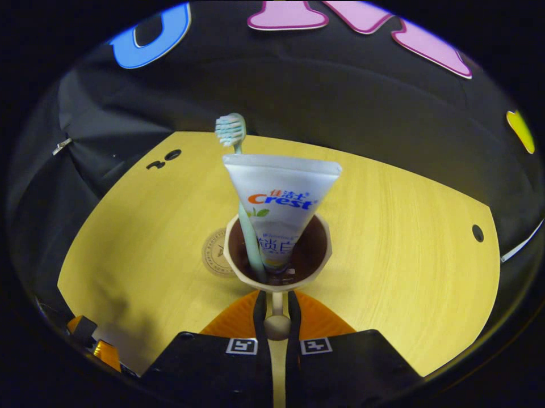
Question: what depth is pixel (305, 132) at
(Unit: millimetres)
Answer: 378

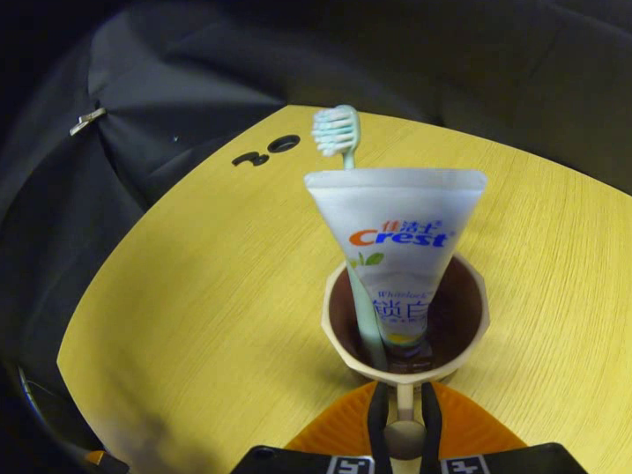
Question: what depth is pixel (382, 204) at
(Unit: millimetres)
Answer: 73

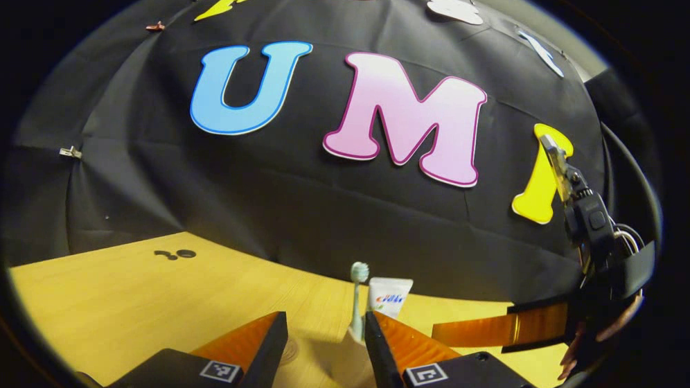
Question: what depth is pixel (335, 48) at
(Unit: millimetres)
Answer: 438

